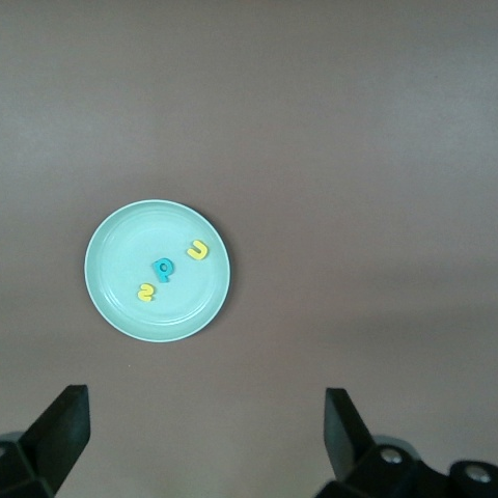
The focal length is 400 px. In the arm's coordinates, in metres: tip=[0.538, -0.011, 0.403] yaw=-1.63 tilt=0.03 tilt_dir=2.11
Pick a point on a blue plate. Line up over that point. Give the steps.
Blue plate: pixel (145, 233)
Spot straight below the gripper: (234, 254)
Gap right in the picture ≈ -0.122 m
Gap up in the picture ≈ 0.031 m
Picture right, in the arm's axes = (cos(yaw), sin(yaw)) = (cos(-1.63), sin(-1.63)) = (-0.059, -0.998)
Picture up, in the arm's axes = (-sin(yaw), cos(yaw)) = (0.998, -0.059)
Move = gap right · picture right + gap up · picture up = -0.122 · (-0.059, -0.998) + 0.031 · (0.998, -0.059) = (0.038, 0.120) m
New position = tip + move = (0.538, -0.011) + (0.038, 0.120) = (0.576, 0.109) m
Length of the move = √(0.038² + 0.120²) = 0.126 m
Lined up before the move (within 0.02 m)? 0.126 ≥ 0.02, so no
